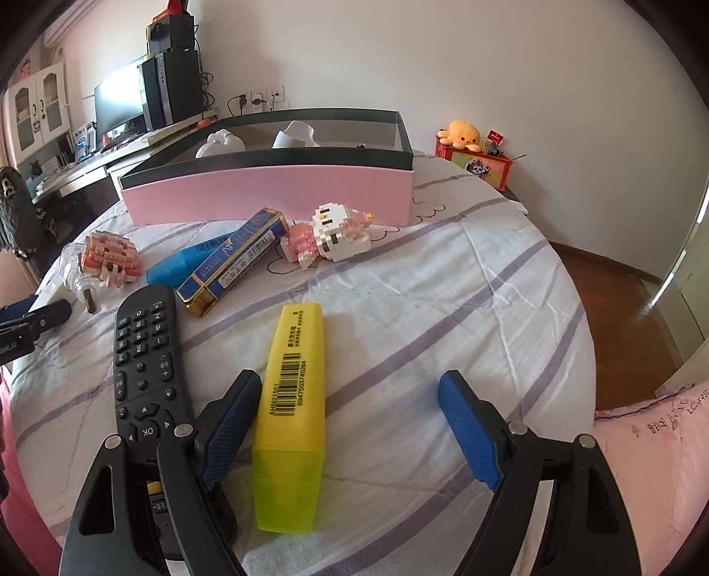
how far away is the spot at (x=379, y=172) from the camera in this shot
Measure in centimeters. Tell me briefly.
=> I'd estimate 17.2 cm.
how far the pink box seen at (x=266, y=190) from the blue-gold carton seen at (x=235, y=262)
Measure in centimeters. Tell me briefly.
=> About 7.6 cm.
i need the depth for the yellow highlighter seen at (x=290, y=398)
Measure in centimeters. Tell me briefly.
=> I'd estimate 9.5 cm.
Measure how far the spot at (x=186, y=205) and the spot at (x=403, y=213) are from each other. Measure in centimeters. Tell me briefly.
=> ~18.9 cm
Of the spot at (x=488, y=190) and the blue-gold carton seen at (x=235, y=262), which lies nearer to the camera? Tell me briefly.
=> The blue-gold carton seen at (x=235, y=262) is in front.
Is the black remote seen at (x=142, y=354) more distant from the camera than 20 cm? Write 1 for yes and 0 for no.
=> 0
